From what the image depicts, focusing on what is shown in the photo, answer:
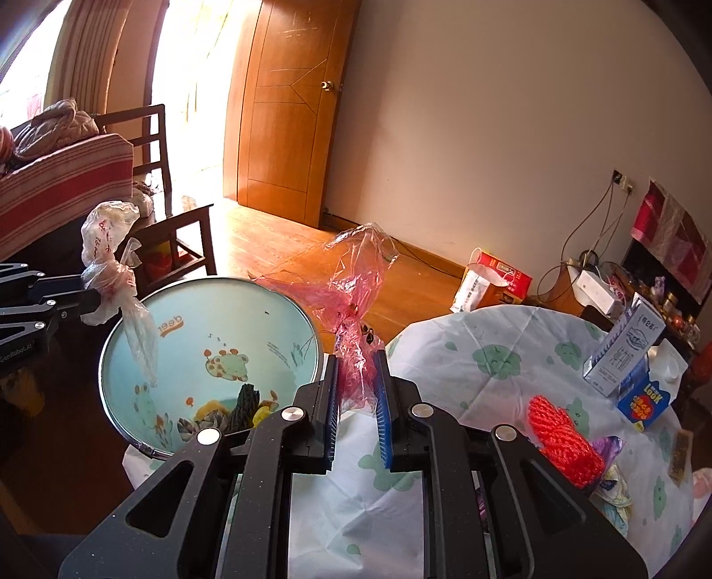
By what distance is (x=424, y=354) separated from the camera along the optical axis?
247 mm

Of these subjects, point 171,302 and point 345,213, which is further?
point 345,213

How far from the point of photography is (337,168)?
1.689 metres

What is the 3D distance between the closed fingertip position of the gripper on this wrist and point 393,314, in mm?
1172

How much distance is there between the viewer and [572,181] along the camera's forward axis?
105.8 centimetres

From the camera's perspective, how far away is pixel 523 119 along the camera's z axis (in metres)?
1.045

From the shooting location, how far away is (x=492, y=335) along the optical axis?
282 mm

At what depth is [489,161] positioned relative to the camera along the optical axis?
1262 millimetres

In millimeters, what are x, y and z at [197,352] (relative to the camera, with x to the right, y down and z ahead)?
(-216, 84, 334)

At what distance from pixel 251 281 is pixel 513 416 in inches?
12.28

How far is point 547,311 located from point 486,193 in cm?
125.4

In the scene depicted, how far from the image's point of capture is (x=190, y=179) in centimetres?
254.8

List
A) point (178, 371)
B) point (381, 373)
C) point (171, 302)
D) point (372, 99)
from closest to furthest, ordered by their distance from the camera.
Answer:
point (381, 373) < point (171, 302) < point (178, 371) < point (372, 99)

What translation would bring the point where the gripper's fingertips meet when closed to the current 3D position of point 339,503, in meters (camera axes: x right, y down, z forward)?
(-0.009, 0.096, 0.006)

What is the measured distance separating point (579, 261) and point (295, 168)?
188.8 cm

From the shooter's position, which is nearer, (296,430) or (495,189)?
(296,430)

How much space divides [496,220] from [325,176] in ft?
3.587

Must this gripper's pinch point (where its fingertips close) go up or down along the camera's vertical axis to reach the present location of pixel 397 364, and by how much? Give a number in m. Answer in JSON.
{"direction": "down", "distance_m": 0.032}

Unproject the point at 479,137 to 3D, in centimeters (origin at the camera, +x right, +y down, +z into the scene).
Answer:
(70.3, -84.8, 122.1)

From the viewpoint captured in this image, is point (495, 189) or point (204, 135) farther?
point (204, 135)

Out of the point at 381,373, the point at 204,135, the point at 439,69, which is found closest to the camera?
the point at 381,373

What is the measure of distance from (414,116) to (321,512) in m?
1.696

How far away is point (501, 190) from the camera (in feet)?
4.279

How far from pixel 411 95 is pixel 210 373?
1.640 m

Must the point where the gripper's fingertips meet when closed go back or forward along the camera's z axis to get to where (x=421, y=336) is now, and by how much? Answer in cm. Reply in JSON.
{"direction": "forward", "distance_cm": 14.9}

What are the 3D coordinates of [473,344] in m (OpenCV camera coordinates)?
(0.127, 0.055, 0.264)

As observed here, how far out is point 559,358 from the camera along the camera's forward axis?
27.2 centimetres
